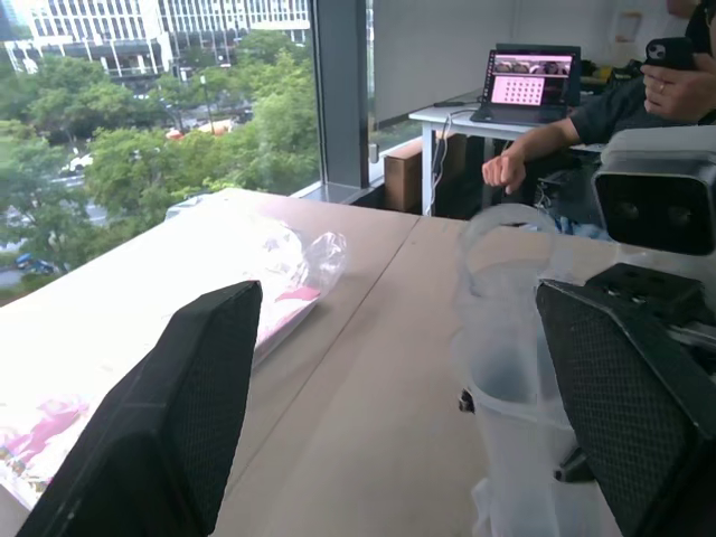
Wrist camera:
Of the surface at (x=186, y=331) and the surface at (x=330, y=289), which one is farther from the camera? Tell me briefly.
The surface at (x=330, y=289) lies farther out.
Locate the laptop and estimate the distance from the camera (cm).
(x=526, y=84), 143.4 centimetres
